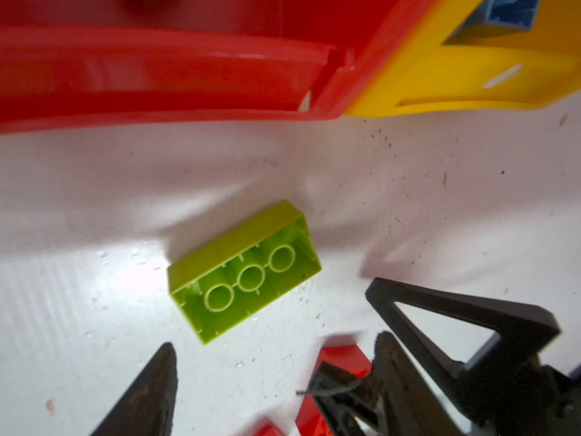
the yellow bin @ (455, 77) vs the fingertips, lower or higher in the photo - higher
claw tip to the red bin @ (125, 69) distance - 90 mm
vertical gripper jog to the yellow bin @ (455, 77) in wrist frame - up: 80 mm
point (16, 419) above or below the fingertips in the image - below
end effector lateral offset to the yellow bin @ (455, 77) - right: 75 mm
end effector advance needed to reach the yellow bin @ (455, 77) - 47 mm
